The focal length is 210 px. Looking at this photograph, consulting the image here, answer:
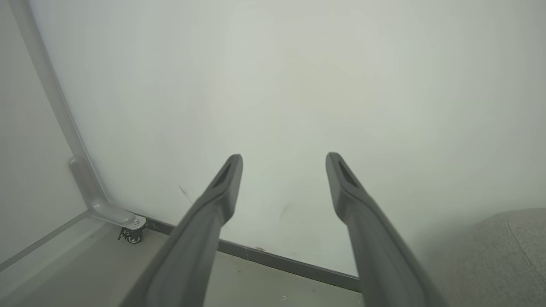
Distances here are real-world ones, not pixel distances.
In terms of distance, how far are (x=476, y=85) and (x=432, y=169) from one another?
0.120 m

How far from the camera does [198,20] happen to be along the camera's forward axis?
12.73 inches

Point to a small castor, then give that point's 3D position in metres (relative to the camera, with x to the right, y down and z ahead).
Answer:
(133, 236), at (-0.386, 0.234, 0.580)

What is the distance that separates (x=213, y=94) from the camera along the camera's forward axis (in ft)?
1.214

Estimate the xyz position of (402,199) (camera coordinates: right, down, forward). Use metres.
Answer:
(0.206, 0.074, 0.333)

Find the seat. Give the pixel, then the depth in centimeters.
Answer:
(503, 252), 20.4 centimeters

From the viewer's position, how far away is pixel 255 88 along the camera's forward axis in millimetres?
339

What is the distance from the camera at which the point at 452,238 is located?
1.087 feet

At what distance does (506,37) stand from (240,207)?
0.482 metres

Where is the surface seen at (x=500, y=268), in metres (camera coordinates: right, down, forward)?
(0.225, 0.115, 0.196)

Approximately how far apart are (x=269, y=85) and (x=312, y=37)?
3.50 inches

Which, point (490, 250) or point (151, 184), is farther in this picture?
point (151, 184)

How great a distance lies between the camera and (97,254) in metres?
0.563

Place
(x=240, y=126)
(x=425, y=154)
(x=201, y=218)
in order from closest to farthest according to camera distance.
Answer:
(x=201, y=218) → (x=425, y=154) → (x=240, y=126)

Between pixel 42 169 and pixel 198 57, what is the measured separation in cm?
50.9

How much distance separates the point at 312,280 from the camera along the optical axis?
0.487 metres

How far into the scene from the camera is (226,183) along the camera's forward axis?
0.290 feet

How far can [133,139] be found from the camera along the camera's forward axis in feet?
1.623

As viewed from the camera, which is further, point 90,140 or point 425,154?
point 90,140
